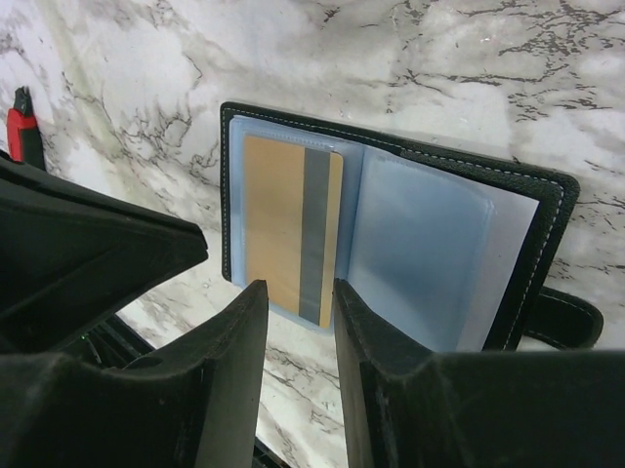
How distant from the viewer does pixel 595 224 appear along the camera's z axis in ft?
0.39

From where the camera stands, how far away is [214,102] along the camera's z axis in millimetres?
201

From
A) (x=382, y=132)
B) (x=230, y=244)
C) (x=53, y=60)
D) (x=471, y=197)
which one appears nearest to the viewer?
(x=471, y=197)

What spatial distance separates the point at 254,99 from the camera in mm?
184

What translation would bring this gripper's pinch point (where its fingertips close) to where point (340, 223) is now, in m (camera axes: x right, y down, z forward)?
(0.017, -0.025, 0.015)

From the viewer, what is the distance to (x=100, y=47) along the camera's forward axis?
0.805 feet

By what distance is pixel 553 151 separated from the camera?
12.0 cm

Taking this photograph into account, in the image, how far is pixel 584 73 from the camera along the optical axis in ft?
0.36

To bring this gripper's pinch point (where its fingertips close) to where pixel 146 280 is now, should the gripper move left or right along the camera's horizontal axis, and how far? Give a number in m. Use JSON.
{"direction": "left", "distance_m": 0.067}

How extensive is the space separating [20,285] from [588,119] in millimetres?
196

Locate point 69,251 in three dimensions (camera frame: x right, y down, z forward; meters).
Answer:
(-0.092, 0.006, 0.143)

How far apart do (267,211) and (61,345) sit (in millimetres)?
100

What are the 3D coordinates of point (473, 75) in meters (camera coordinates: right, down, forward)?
(0.052, -0.053, 0.126)

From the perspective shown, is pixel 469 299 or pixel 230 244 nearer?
pixel 469 299

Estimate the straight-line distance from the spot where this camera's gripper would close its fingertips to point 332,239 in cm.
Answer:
3.0

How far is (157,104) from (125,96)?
3.5 cm

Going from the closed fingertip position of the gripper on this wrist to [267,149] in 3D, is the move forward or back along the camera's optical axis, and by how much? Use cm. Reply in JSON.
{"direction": "forward", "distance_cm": 2.3}

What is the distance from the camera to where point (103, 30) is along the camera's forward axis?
0.24 m

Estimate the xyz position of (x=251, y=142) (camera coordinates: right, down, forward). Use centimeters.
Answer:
(-2.9, -4.3, 17.6)

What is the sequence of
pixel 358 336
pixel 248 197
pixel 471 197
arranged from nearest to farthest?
pixel 358 336 → pixel 471 197 → pixel 248 197

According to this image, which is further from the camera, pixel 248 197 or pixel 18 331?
pixel 248 197

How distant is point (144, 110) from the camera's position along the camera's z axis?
0.24 meters

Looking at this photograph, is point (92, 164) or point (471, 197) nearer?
point (471, 197)

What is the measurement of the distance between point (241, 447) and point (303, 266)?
0.334ft

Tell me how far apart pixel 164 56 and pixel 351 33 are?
120 millimetres

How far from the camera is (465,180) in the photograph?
12.6 centimetres

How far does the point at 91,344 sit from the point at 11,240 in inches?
13.06
